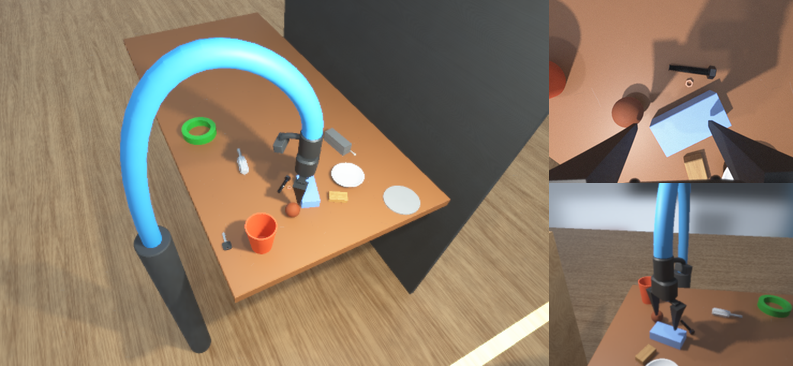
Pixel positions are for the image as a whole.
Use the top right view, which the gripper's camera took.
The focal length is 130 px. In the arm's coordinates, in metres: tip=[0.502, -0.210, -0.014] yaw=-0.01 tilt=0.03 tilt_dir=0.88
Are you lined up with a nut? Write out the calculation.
Nut: at (691, 83)
Going straight down, the gripper lands at: (672, 120)
Gap right in the picture ≈ 0.029 m
Gap up in the picture ≈ 0.043 m
Picture right, in the arm's axes = (cos(yaw), sin(yaw)) = (cos(-0.01), sin(-0.01)) = (1.000, -0.010)
Picture up, in the arm's axes = (-sin(yaw), cos(yaw)) = (0.010, 1.000)
Move = gap right × picture right + gap up × picture up = 0.029 × (1.000, -0.010) + 0.043 × (0.010, 1.000) = (0.029, 0.043) m
Goal = tip + move = (0.502, -0.210) + (0.029, 0.043) = (0.531, -0.167) m
Length of the move = √(0.029² + 0.043²) = 0.052 m
Lined up (within 0.02 m)? 0.052 ≥ 0.02, so no
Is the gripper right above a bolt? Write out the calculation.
Bolt: at (695, 70)
Going straight down, the gripper lands at: (672, 120)
Gap right in the picture ≈ 0.033 m
Gap up in the picture ≈ 0.061 m
Picture right, in the arm's axes = (cos(yaw), sin(yaw)) = (cos(-0.01), sin(-0.01)) = (1.000, -0.010)
Picture up, in the arm's axes = (-sin(yaw), cos(yaw)) = (0.010, 1.000)
Move = gap right × picture right + gap up × picture up = 0.033 × (1.000, -0.010) + 0.061 × (0.010, 1.000) = (0.034, 0.061) m
Goal = tip + move = (0.502, -0.210) + (0.034, 0.061) = (0.536, -0.149) m
Length of the move = √(0.034² + 0.061²) = 0.070 m
Lined up (within 0.02 m)? 0.070 ≥ 0.02, so no
